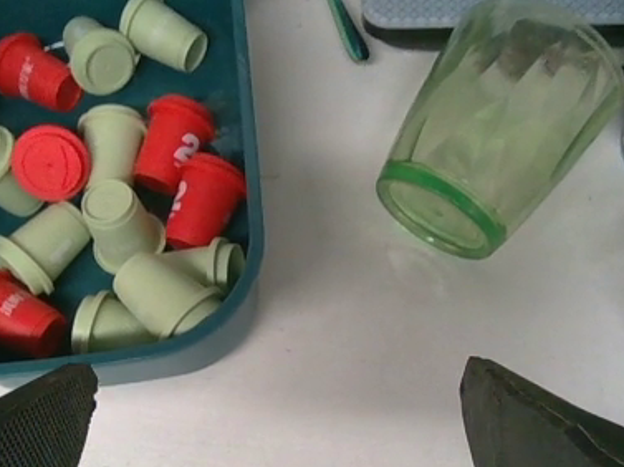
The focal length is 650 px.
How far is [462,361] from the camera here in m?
0.293

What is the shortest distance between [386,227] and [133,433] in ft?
0.514

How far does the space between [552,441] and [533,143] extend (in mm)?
193

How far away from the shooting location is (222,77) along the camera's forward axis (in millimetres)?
375

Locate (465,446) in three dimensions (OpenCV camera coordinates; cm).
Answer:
(6.6, 9.1, 27.4)

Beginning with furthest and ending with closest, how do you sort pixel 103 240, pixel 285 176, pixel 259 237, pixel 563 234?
pixel 285 176
pixel 563 234
pixel 103 240
pixel 259 237

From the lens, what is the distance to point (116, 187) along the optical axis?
0.295m

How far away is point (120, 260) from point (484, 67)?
0.183 metres

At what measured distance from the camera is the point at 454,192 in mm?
271

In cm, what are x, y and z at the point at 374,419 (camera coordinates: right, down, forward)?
(2.8, 8.2, 28.2)

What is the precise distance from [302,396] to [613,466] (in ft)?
0.698

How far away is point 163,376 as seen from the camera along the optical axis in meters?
0.280

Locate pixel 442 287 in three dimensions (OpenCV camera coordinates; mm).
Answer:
(62, 26, 311)

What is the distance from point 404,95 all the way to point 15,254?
0.717ft

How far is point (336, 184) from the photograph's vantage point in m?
0.343

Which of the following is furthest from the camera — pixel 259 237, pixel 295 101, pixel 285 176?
pixel 295 101

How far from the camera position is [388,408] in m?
0.284

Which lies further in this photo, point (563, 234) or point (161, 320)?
point (563, 234)

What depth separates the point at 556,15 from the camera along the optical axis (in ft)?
0.926

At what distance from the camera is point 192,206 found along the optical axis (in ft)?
1.002

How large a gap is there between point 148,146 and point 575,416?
0.868 feet

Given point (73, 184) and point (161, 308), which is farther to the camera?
point (73, 184)

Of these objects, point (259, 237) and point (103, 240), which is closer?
point (259, 237)
